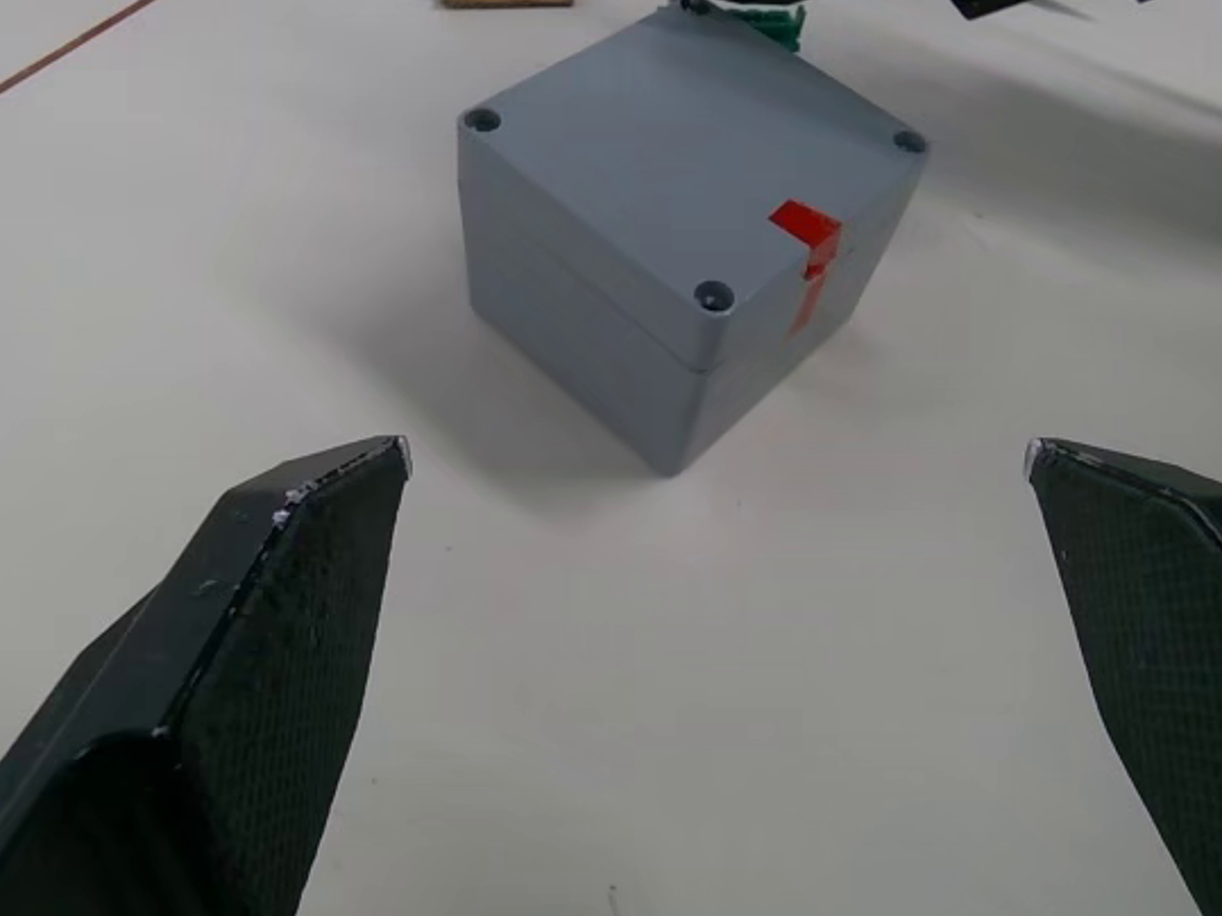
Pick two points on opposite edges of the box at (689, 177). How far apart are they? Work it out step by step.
Actual size ≈ 9.1 cm
Edge pixels: (532, 357), (795, 57)
Size in the image = √((795 - 532)² + (357 - 57)²) = 399 px
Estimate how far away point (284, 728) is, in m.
0.068
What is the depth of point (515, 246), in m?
0.192
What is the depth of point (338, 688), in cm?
7.9
